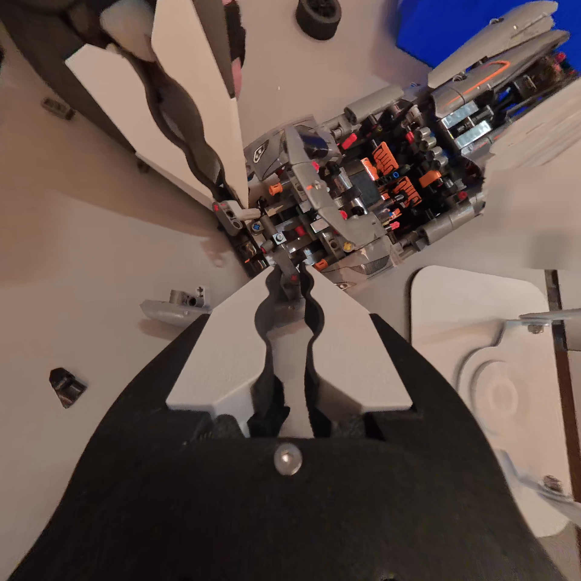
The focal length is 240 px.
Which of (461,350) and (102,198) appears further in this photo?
(461,350)

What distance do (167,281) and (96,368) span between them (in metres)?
0.07

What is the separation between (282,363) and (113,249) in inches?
5.58

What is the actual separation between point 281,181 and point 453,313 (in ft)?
0.63

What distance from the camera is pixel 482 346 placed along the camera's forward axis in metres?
0.23

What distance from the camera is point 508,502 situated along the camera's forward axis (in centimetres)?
4.7

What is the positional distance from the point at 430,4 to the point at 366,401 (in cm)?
35.3

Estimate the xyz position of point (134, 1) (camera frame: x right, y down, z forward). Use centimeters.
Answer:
(-7.2, -13.3, 11.2)

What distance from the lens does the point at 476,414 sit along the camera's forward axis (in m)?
0.20

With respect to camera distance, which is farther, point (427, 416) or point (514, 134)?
point (514, 134)

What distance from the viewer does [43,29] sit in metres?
0.10

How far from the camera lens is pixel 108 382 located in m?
0.15

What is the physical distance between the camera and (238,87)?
0.17 meters

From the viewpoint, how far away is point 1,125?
0.16 meters

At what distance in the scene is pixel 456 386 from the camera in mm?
212

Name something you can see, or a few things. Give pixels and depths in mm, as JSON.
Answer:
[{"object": "grey beam", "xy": [289, 276], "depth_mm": 167}]

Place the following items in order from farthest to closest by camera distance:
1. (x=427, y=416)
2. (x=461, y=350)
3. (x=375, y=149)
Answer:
1. (x=461, y=350)
2. (x=375, y=149)
3. (x=427, y=416)

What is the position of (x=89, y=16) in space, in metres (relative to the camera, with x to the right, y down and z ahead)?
(-0.087, -0.118, 0.105)
